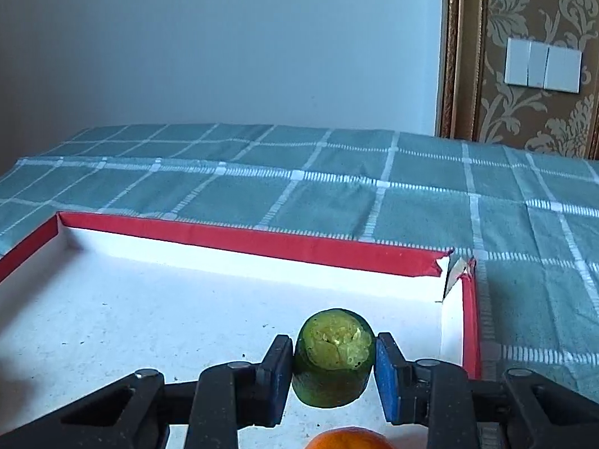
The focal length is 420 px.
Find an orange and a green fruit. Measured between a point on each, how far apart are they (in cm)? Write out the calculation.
Orange: at (344, 444), depth ≈ 14.4 cm
Green fruit: at (335, 345), depth ≈ 13.5 cm
Offset across the image ≈ 4.1 cm
Depth offset = 14.4 - 13.5 = 0.9 cm
Distance = sqrt(offset across the image^2 + depth offset^2) = sqrt(4.1^2 + 0.9^2) = 4.2 cm
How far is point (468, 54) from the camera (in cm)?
67.1
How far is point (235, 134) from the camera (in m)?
0.564
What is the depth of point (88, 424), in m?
0.068
